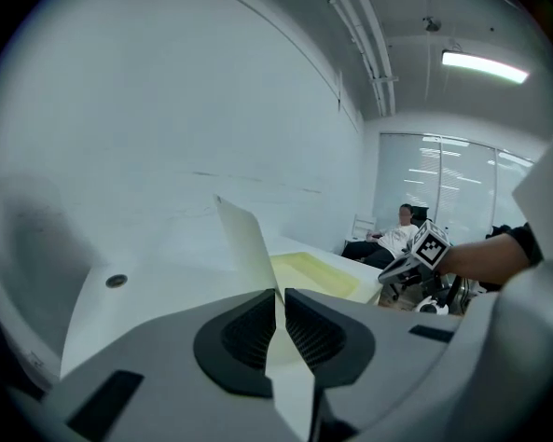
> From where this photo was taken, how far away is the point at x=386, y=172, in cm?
199.5 centimetres
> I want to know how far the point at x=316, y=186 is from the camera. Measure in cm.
112.1 centimetres
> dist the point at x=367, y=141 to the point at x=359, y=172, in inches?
26.8 inches
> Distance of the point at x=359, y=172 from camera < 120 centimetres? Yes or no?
No
